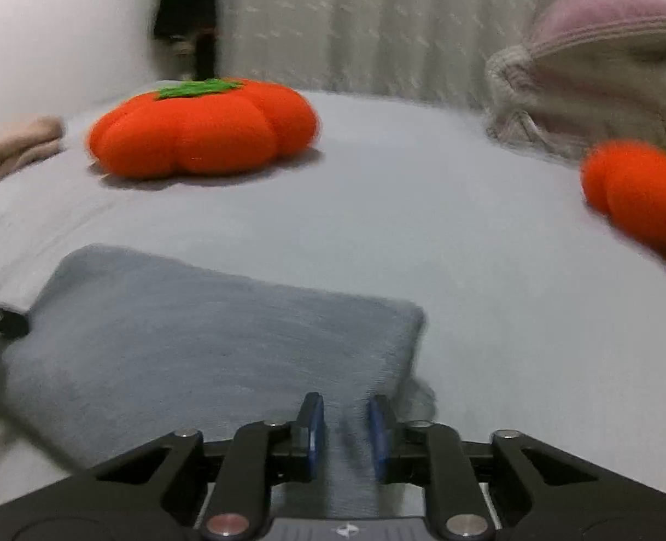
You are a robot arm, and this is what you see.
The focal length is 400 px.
Along the viewing direction, how far away is the spot at (191, 245)? Give it in m. -> ~0.363 m.
The spot at (118, 316) and the spot at (551, 281): distance? Give it in m. -> ~0.348 m.
Please report the distance between the lens and the spot at (551, 281). Give it in m. -> ~0.339 m.
how far away is the spot at (387, 60) from the camera in this shot
Give it in m. -> ~2.171 m.
Tell me if the spot at (447, 71) is beyond 4.6 m from the camera. (Y/N) -> N.
Which one's nearer, the spot at (342, 38) or the spot at (375, 138)? -> The spot at (375, 138).
